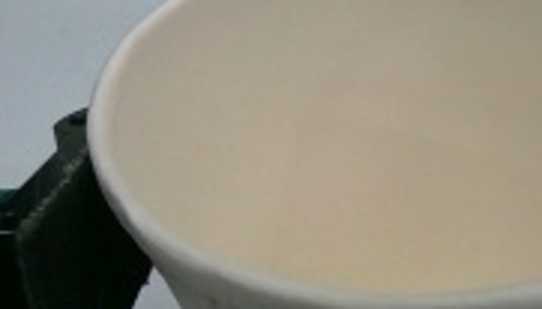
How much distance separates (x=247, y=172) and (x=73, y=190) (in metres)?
0.026

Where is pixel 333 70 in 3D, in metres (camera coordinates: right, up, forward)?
(0.010, 0.013, 0.102)

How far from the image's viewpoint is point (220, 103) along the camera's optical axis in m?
0.095

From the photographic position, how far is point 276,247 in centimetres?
9.9

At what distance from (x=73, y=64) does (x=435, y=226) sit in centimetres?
20.9

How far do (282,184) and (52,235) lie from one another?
3.6 cm

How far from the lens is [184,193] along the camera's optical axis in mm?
88

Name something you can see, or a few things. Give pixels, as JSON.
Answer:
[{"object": "cup", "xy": [417, 247]}]

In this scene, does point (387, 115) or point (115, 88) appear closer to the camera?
point (115, 88)

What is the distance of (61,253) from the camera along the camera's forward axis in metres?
0.078

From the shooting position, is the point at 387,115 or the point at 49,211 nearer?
the point at 49,211

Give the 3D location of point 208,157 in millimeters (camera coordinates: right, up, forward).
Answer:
(-8, 0, 93)

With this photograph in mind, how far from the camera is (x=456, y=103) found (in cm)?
10.3

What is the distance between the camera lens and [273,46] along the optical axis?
99mm

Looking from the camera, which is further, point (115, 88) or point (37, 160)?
point (37, 160)

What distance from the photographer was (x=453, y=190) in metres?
0.103

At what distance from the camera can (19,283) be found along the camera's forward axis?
0.072 meters

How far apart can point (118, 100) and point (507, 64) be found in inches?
2.31
